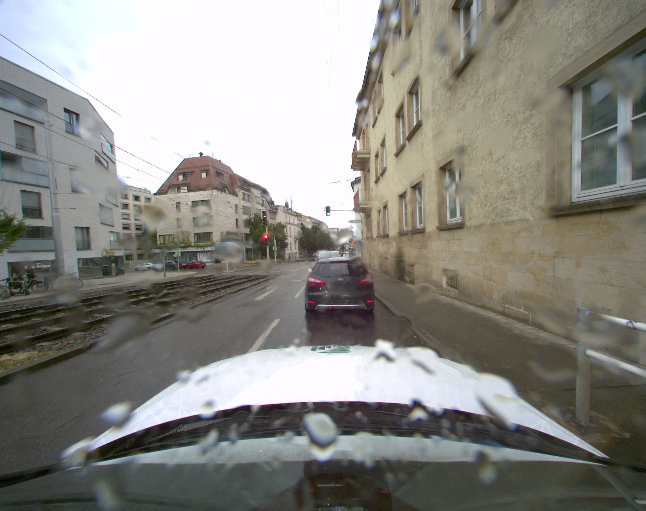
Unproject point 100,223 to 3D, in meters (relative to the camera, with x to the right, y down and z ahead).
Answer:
(-25.05, -3.31, 26.66)

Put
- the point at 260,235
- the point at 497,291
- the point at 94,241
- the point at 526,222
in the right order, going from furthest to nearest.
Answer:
the point at 260,235 → the point at 94,241 → the point at 497,291 → the point at 526,222

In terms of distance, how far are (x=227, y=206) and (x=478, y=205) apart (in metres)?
52.2

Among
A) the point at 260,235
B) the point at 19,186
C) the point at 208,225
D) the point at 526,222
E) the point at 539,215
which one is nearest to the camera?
the point at 539,215

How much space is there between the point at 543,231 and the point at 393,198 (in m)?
9.15

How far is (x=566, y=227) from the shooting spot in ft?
11.5

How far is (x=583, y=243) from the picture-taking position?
3284mm

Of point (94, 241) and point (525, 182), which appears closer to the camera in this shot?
point (525, 182)

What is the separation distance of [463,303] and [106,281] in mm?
29765

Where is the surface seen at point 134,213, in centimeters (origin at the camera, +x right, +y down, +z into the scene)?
(-5455, -1131, 6850)

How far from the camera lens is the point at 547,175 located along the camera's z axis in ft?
12.3

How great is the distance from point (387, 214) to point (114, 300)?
1401cm

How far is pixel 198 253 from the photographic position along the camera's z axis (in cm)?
4845

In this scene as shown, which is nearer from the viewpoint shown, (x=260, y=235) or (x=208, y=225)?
(x=208, y=225)

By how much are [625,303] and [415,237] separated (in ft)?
22.6

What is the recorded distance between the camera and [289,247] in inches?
3000

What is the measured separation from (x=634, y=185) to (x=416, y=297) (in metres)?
5.06

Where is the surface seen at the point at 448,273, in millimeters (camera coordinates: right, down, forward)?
(3594, 567, 7195)

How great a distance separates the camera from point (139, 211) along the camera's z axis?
6996 cm

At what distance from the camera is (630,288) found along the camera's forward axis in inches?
111

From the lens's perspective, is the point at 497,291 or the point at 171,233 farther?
the point at 171,233

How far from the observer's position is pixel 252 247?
179 feet

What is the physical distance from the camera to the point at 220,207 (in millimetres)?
48486
